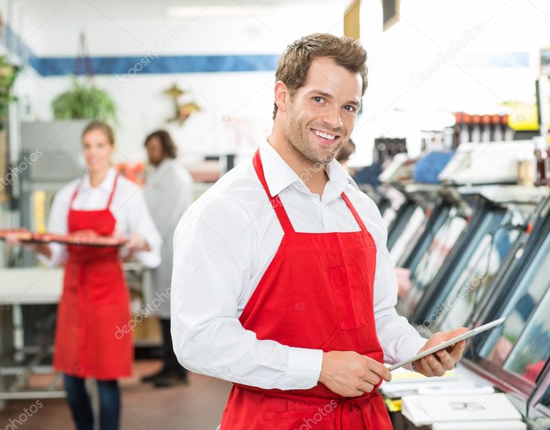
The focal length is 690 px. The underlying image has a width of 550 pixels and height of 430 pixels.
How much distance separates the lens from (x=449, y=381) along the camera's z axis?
97.2 inches

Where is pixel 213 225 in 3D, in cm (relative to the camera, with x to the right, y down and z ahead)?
(-15, 3, 162)

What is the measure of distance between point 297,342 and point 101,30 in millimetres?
8099

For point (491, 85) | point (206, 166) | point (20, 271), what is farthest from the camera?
point (206, 166)

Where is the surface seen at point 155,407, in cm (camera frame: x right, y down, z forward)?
(-88, 142, 508)

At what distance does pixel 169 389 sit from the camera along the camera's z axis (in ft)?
18.3

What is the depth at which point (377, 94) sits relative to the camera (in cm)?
570

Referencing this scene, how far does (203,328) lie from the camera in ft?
5.10

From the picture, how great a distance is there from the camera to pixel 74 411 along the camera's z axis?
384 cm

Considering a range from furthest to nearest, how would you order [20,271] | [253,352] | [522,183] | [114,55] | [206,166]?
1. [114,55]
2. [206,166]
3. [20,271]
4. [522,183]
5. [253,352]

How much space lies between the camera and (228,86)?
9.11 metres

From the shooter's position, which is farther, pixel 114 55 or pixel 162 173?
pixel 114 55

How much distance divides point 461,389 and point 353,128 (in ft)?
3.50

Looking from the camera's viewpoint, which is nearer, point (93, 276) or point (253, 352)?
point (253, 352)

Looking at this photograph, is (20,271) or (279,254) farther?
(20,271)

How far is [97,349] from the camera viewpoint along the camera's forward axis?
12.3 ft

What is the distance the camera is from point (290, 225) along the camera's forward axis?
5.50 feet

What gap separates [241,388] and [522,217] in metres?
1.66

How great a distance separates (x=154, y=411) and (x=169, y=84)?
17.0ft

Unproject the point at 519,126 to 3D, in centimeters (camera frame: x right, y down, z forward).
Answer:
(132, -48, 376)

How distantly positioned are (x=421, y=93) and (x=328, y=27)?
9.23 feet

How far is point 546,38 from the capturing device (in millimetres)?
4258

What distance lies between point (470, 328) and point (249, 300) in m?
1.38
